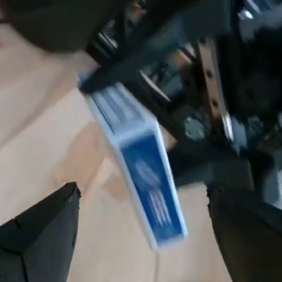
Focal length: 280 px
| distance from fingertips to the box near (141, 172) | 12 mm |
